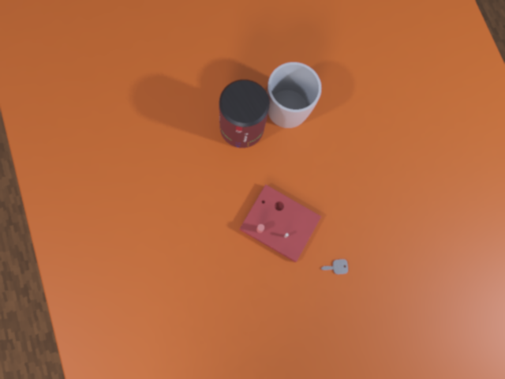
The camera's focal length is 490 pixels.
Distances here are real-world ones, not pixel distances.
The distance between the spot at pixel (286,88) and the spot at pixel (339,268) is 309 mm.
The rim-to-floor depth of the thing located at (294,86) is 82 mm.
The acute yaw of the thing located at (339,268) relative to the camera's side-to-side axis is 5 degrees.
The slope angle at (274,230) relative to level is 0 degrees.
